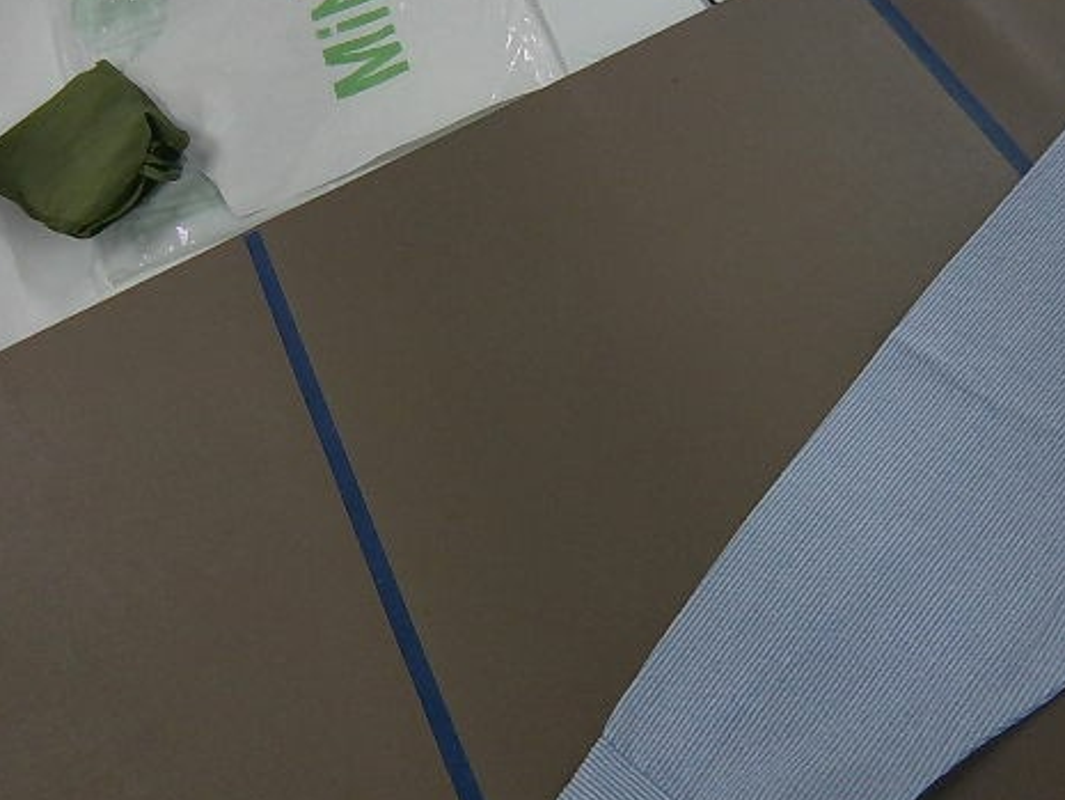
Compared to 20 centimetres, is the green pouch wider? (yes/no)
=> no
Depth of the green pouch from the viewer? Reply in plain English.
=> The green pouch lies at roughly 75.0 centimetres from the camera.
